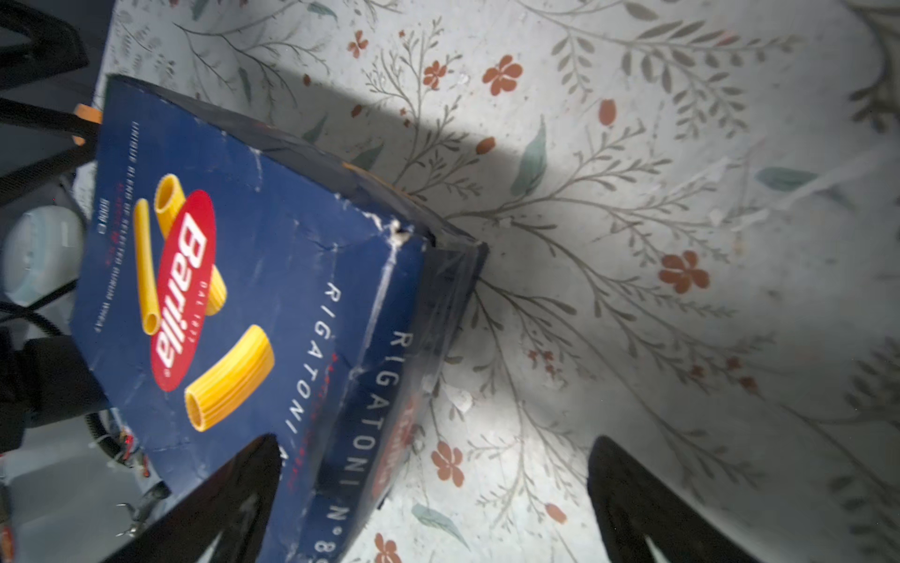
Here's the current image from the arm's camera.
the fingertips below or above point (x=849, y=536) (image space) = above
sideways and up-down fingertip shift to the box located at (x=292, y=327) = left 4.5 cm and up 3.1 cm
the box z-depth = 9.7 cm
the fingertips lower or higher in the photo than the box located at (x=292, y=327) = lower
